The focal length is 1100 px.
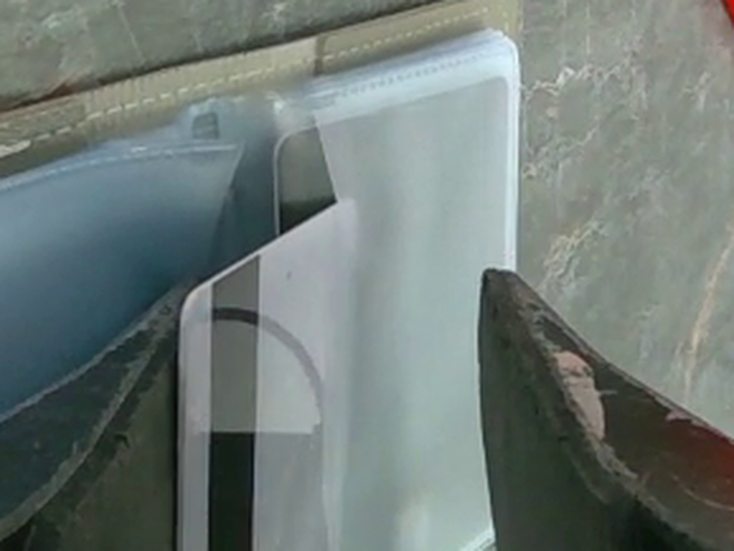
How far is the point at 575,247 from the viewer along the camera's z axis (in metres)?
0.256

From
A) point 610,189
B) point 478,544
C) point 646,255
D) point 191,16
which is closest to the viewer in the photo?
point 191,16

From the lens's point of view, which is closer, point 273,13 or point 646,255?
point 273,13

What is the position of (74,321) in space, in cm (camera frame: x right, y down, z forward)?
(-3.6, 0.5, 13.5)

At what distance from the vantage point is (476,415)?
0.205 meters

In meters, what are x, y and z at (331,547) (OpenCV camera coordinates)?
(-0.006, 0.042, 0.175)

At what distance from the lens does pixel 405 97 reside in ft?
0.570

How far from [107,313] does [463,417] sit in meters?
0.083

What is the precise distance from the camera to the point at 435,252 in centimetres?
18.7

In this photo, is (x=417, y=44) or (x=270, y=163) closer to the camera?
(x=270, y=163)

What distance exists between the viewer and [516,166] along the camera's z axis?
20.5 centimetres

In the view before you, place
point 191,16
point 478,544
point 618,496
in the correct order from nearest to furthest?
1. point 618,496
2. point 191,16
3. point 478,544

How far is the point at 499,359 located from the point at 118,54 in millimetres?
59

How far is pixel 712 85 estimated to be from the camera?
1.016 ft

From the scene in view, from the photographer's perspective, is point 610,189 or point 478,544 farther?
point 610,189

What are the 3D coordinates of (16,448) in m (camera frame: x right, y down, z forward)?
(-0.028, 0.014, 0.089)

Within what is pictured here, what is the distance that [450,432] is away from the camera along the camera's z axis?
0.200 m

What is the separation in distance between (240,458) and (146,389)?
0.044 meters

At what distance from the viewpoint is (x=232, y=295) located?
0.137 m

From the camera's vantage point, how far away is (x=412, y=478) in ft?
0.635

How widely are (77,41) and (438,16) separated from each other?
0.078 metres

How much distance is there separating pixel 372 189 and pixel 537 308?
0.163 ft

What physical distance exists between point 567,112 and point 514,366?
137 millimetres
